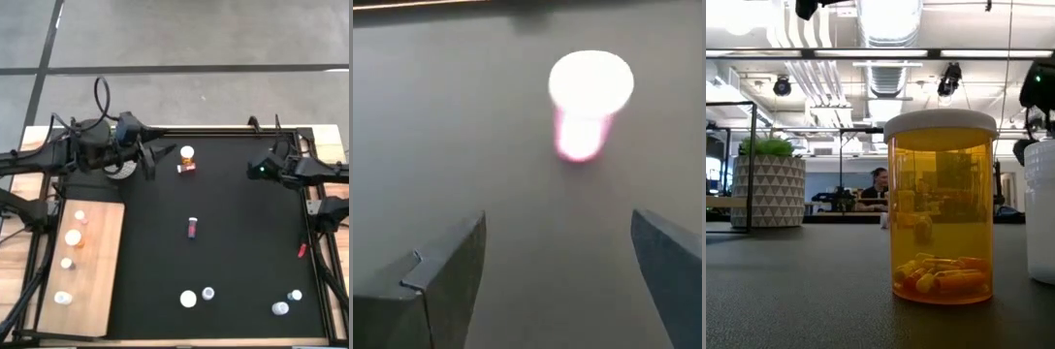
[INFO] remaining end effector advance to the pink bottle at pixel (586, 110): 2.1 centimeters
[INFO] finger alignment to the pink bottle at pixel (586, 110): right by 0.8 centimeters; up by 3.7 centimeters
